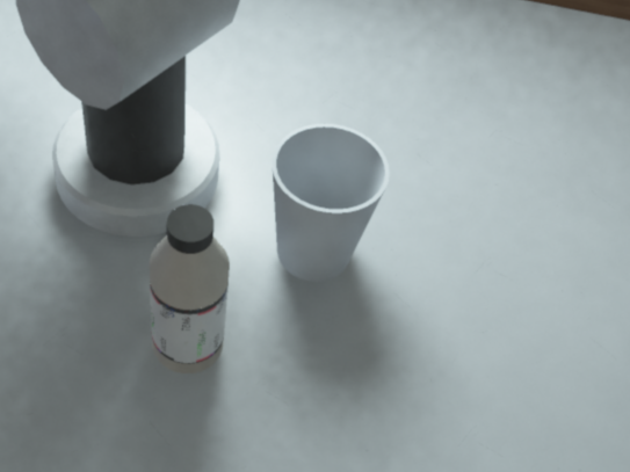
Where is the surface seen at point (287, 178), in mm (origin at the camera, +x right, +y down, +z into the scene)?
(-22, -45, 714)

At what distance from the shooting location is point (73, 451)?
0.628 meters

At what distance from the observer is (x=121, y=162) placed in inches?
28.02

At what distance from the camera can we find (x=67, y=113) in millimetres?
817

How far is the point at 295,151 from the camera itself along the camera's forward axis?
70.2 centimetres

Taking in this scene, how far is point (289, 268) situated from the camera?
73.6 centimetres

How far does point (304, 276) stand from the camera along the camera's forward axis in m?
0.733

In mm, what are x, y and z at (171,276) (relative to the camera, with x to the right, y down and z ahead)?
(-93, 26, 588)

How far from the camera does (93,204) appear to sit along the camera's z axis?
717 mm

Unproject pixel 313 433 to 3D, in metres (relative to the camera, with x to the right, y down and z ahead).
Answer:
(-0.001, 0.141, 0.660)

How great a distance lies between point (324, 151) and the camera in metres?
0.714

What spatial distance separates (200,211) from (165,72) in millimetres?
128

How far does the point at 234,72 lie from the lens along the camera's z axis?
0.874 metres

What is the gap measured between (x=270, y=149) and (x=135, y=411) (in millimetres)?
279

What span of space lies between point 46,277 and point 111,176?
95 mm
